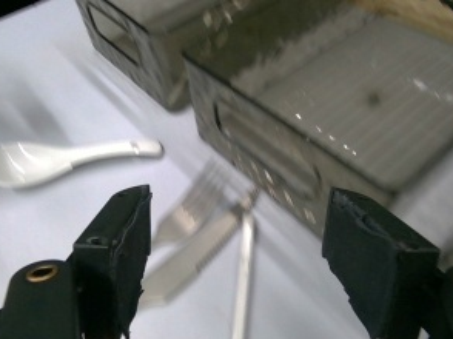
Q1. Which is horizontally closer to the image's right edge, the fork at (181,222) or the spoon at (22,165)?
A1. the fork

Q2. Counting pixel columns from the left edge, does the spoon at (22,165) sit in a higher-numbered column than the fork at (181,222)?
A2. no

